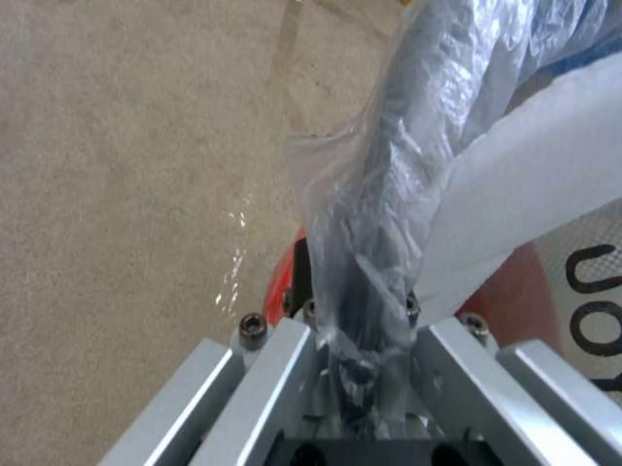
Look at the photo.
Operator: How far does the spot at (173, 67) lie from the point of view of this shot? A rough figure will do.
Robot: 0.59m.
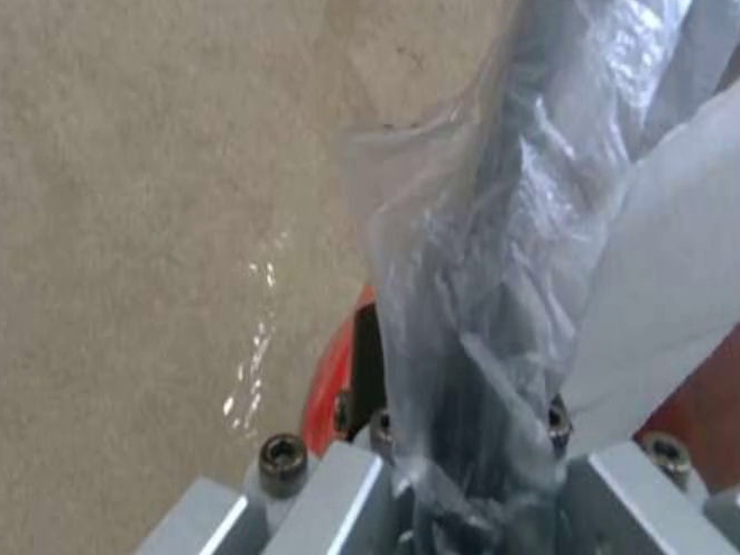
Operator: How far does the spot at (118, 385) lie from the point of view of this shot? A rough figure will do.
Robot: 0.43m.
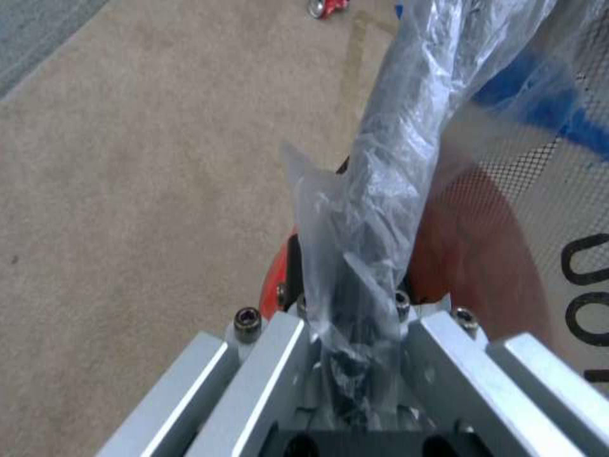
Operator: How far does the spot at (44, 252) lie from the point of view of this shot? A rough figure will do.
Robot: 0.40m.
